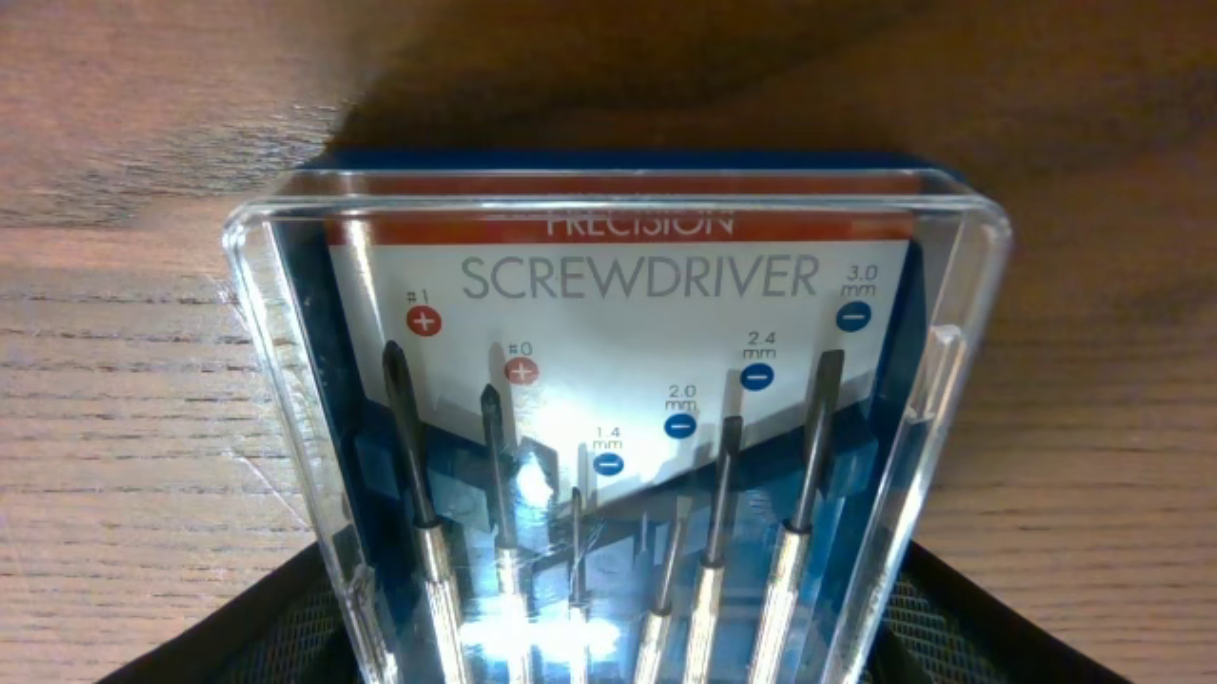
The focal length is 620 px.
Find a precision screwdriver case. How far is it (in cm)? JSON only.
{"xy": [615, 354], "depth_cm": 7.3}
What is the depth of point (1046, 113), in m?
0.065
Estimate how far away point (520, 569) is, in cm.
8.7
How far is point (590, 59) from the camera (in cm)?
6.3
